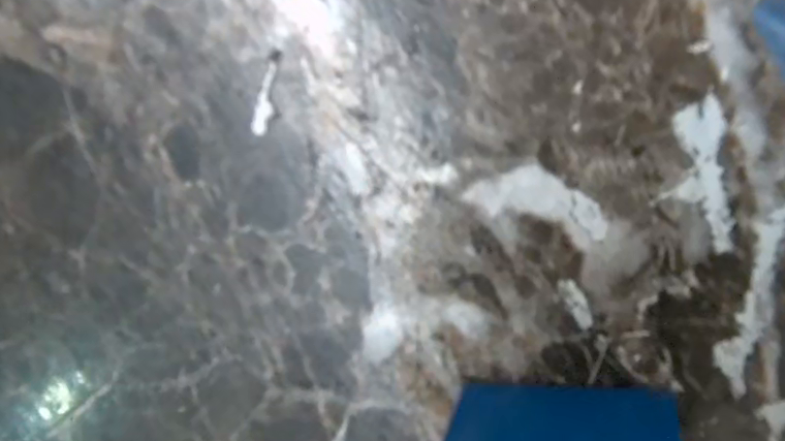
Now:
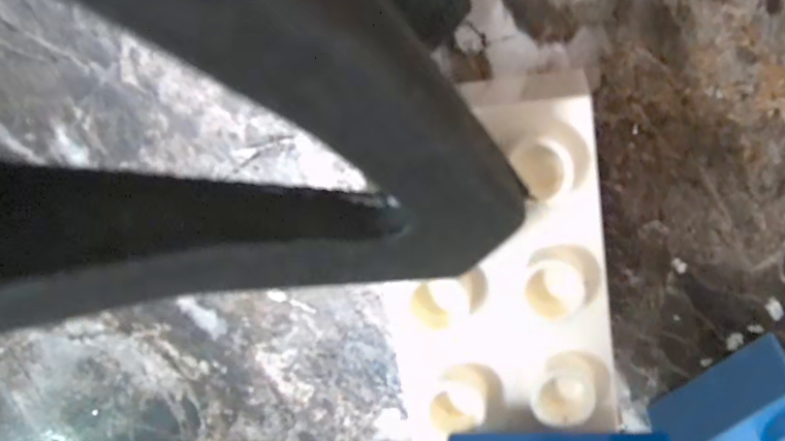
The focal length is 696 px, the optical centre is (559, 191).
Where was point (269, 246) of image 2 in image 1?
moved
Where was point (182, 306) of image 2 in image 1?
out of view
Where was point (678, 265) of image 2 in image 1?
out of view
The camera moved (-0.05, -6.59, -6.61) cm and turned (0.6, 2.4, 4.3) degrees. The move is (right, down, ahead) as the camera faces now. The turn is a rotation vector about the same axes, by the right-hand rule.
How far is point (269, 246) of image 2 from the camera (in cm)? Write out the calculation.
Same point in image 1: it moved, so can't triangulate
Depth: about 7.4 cm
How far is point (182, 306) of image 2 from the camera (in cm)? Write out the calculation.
Same point in image 1: out of view, so can't triangulate
Depth: about 14.1 cm
